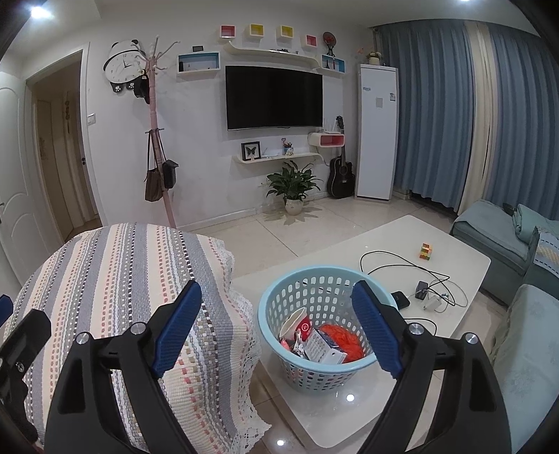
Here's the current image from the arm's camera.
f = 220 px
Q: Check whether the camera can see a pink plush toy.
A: nope
Q: Where in the image do you see a potted plant, and how far from the camera (in m)?
A: (293, 185), 2.1 m
Q: Can you tell me which is farther away, the white coffee table at pixel (381, 242) or the spot at pixel (208, 59)?
A: the spot at pixel (208, 59)
